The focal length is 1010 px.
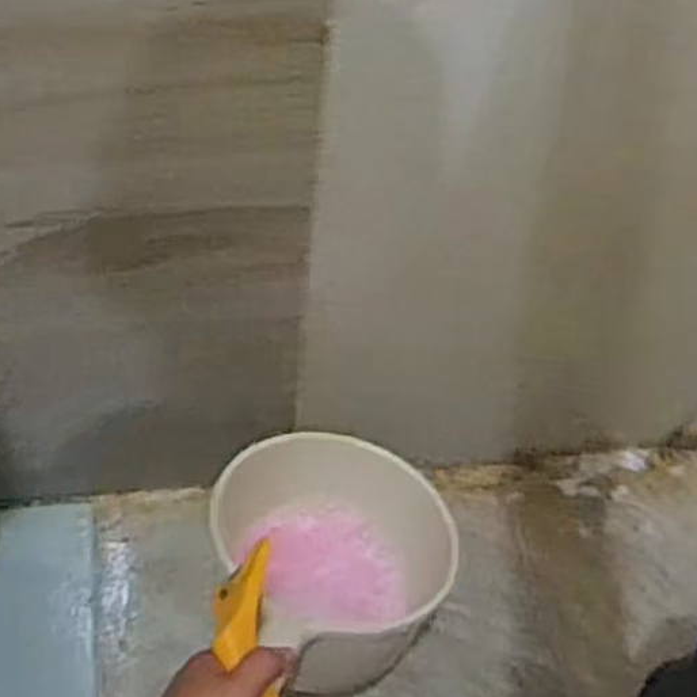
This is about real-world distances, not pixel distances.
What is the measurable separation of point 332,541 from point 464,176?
310mm

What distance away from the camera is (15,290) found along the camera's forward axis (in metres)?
0.669

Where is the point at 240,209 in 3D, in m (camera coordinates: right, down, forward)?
(-0.069, -0.089, 0.641)

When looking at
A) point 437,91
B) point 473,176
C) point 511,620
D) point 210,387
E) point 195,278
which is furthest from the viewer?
point 511,620

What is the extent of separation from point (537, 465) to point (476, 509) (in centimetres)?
7.5

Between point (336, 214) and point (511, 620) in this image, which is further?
point (511, 620)

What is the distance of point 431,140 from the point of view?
0.596 m

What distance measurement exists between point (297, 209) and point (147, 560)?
0.411 m

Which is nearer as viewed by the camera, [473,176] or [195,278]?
[473,176]

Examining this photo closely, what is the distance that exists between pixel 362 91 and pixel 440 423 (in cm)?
40.4

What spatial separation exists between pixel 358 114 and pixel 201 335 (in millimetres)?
243

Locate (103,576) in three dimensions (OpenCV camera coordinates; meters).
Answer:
(-0.220, 0.206, 0.895)

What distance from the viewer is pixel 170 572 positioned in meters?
0.895

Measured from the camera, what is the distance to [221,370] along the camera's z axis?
0.788 metres

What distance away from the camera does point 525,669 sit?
909 mm

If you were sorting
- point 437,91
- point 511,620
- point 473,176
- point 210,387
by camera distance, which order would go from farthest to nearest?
1. point 511,620
2. point 210,387
3. point 473,176
4. point 437,91

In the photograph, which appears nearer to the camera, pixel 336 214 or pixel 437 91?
pixel 437 91

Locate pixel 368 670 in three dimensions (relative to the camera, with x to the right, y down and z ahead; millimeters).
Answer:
(14, 230, 724)

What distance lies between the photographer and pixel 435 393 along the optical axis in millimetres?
867

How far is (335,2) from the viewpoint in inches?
19.76

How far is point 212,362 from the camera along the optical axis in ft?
2.551

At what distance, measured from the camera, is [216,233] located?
0.663m

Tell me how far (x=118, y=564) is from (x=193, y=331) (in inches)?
10.84
